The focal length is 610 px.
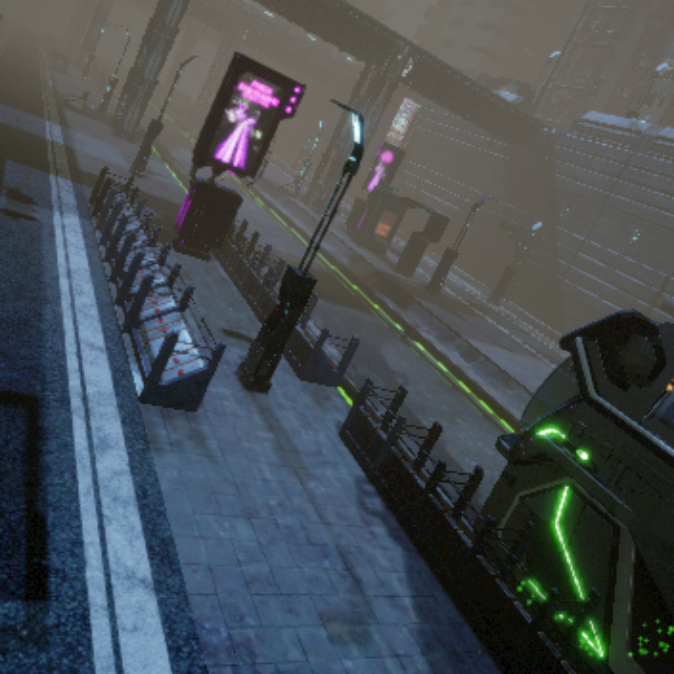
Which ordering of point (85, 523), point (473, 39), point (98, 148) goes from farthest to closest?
point (473, 39) → point (98, 148) → point (85, 523)

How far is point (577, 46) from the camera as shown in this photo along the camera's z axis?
5681 centimetres

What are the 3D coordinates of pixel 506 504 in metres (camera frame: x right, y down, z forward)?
(2.86, 2.71, 11.16)

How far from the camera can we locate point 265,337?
11943mm

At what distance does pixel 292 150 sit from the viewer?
248ft

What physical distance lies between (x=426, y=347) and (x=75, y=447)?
17.4 m

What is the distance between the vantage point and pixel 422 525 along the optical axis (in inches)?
398

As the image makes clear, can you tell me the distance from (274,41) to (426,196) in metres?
29.0

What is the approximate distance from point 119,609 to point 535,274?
3850 cm

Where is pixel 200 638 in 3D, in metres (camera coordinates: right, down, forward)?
(-1.40, 2.95, 6.75)

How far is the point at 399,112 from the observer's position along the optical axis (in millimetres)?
57623

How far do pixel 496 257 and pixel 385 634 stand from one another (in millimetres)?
39138

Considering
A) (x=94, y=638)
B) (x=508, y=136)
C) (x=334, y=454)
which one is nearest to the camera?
(x=94, y=638)

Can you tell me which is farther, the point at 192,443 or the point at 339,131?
the point at 339,131

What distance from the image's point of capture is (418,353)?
2415 cm

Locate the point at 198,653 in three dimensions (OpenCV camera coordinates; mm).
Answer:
(-1378, 3015, 6593)

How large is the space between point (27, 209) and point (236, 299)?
592 cm

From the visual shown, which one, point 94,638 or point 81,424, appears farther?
point 81,424

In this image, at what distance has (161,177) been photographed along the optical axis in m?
27.3

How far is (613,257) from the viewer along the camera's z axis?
121 feet

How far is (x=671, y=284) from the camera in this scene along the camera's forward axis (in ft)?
111

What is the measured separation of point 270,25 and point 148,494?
219 feet

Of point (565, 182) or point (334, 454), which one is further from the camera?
point (565, 182)
